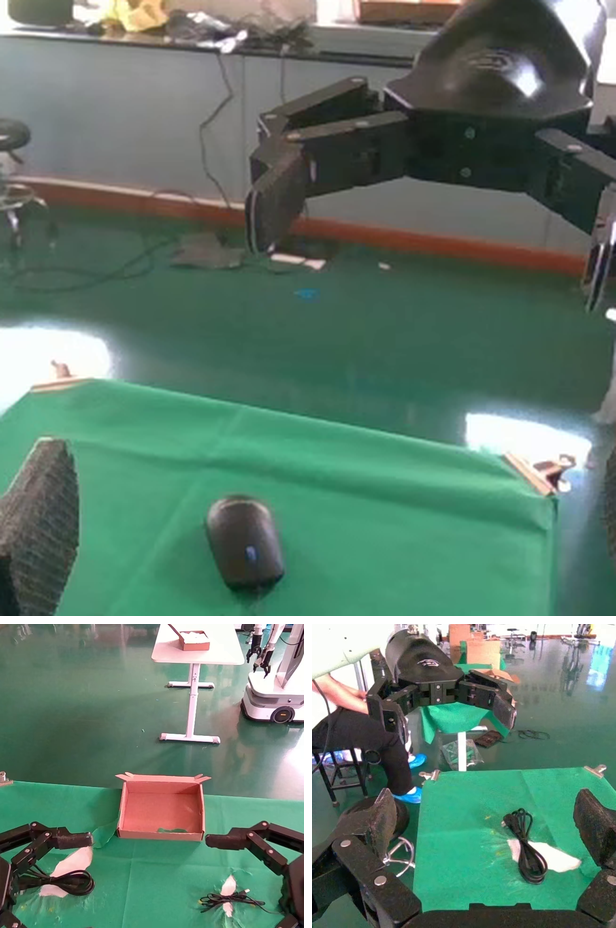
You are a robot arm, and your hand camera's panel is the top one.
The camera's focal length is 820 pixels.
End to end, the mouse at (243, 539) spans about four inches.
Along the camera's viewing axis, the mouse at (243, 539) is twenty-seven inches out.
